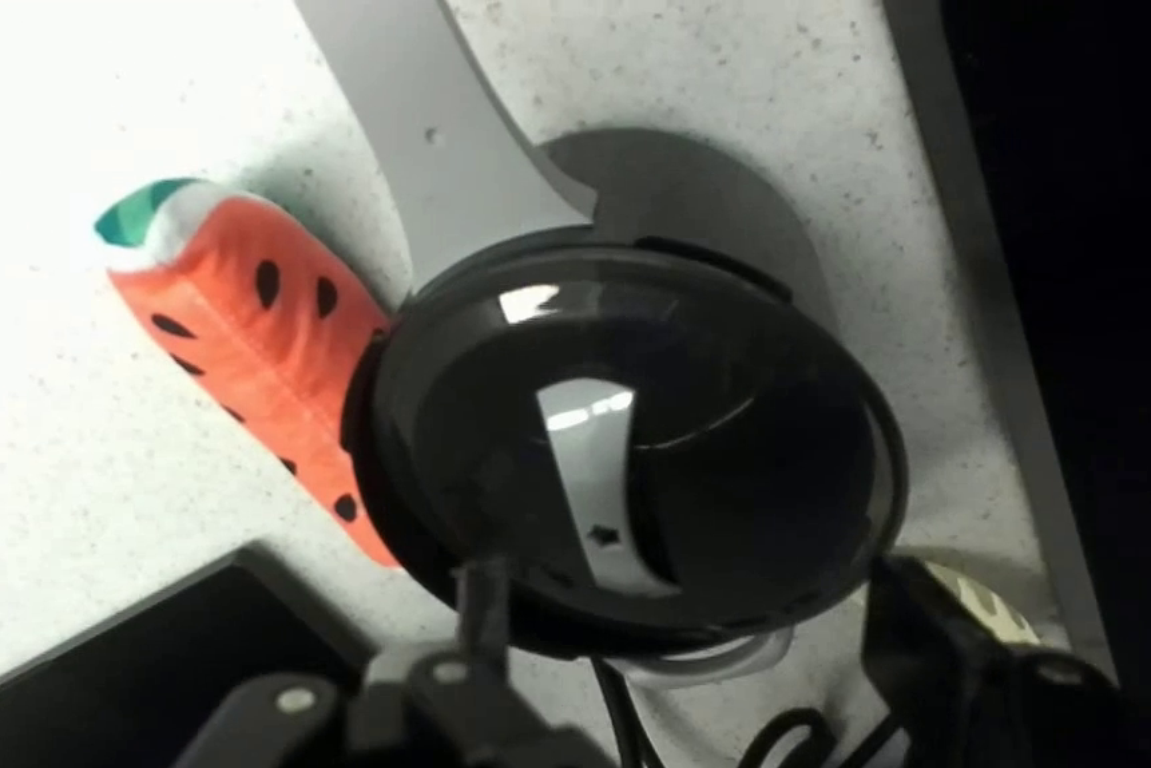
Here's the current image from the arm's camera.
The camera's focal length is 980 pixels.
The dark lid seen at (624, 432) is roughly eleven centimetres across.
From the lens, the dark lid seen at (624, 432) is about nineteen centimetres away.
